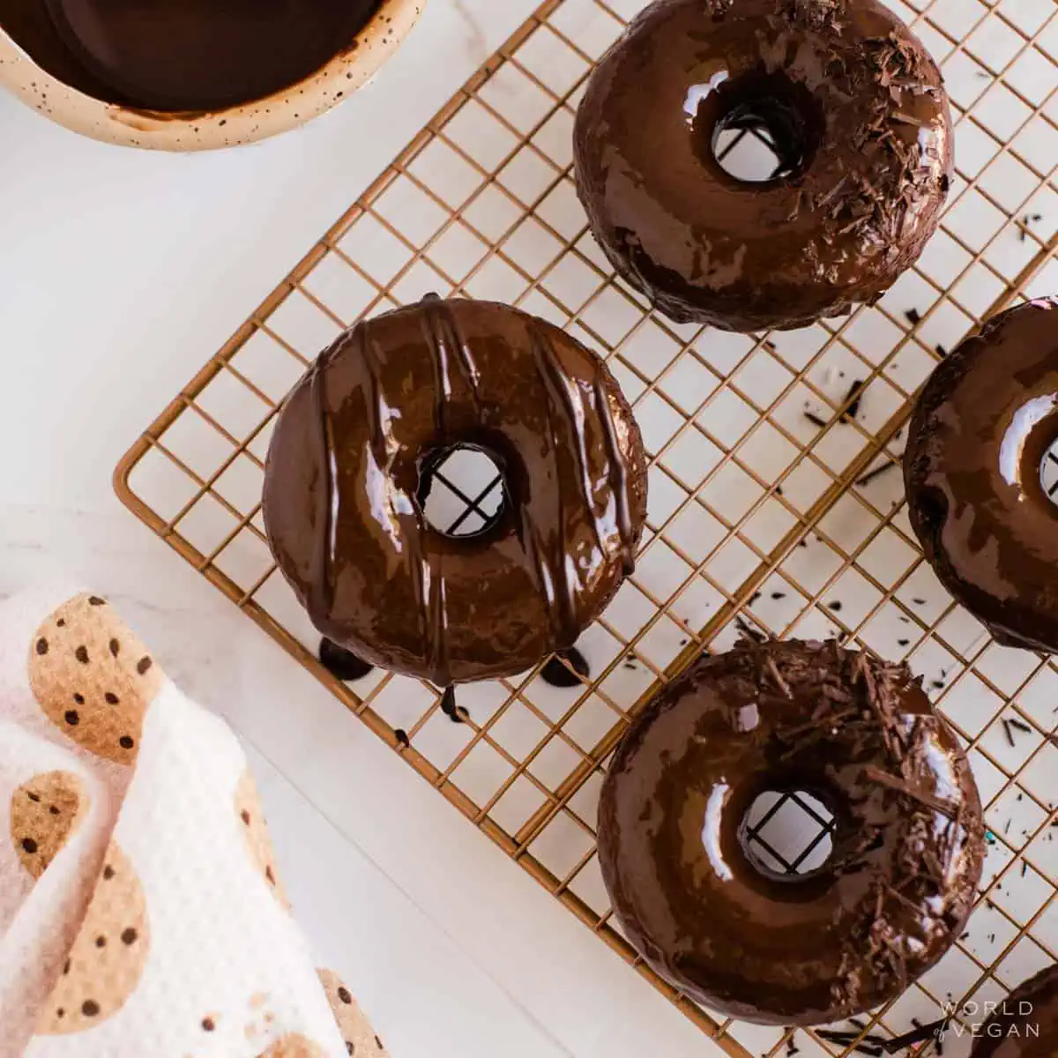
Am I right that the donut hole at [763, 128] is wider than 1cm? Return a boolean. True
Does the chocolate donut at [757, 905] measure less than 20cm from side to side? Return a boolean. True
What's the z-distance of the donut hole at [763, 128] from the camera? About 40cm.
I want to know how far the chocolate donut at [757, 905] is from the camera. 36cm, roughly.
